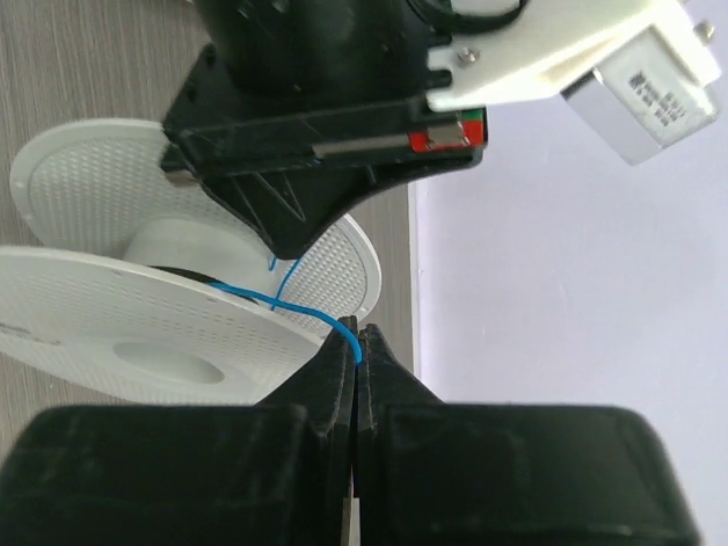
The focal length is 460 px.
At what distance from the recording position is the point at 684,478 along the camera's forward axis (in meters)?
0.503

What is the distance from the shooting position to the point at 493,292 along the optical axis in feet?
2.125

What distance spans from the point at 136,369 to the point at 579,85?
0.771 ft

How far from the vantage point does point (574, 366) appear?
57.6 centimetres

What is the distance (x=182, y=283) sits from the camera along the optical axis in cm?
15.3

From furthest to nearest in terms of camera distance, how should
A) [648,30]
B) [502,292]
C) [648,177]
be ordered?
[502,292] → [648,177] → [648,30]

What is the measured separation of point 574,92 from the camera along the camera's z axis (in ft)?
0.370

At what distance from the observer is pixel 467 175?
0.659m

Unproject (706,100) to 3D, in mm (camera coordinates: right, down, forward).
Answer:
(84, -43, 110)

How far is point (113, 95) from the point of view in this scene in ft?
1.270

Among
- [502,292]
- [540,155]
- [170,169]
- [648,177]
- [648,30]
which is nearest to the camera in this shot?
[648,30]

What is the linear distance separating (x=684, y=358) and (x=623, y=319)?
7.2 cm

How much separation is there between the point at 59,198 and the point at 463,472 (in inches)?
9.60

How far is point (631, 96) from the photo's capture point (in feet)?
0.369

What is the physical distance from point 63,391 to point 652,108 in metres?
0.433

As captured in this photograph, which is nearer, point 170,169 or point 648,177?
point 170,169

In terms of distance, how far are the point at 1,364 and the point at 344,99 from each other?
367 mm

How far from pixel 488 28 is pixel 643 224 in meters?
0.480

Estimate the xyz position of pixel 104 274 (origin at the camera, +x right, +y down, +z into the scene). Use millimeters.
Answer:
(-86, 0, 149)

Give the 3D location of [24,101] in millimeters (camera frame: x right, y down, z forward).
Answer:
(-259, -131, 344)

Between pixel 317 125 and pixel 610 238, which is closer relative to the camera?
pixel 317 125

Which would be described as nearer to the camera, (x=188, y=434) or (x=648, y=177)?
(x=188, y=434)

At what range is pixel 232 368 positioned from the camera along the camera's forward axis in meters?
0.209
